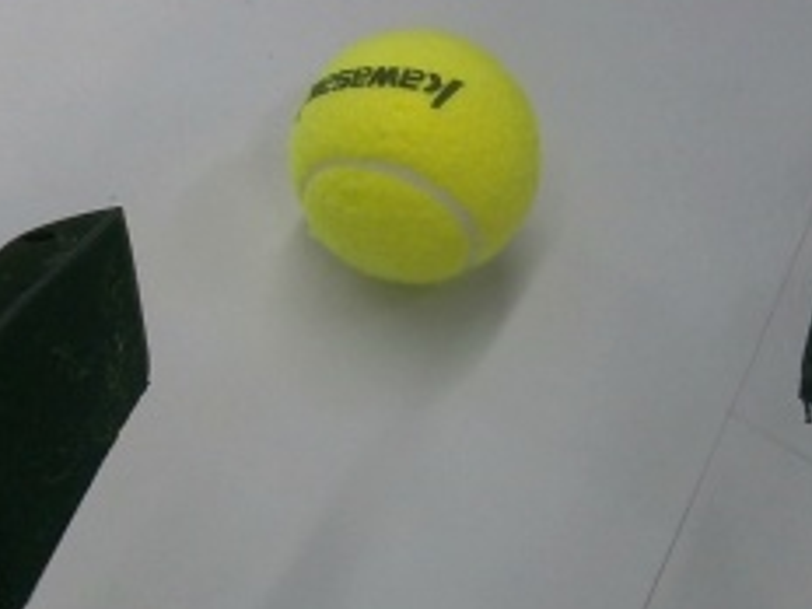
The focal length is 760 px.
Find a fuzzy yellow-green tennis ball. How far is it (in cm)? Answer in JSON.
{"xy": [414, 127], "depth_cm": 17.3}
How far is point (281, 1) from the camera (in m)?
0.28
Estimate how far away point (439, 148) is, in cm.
17.4
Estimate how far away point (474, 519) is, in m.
0.19
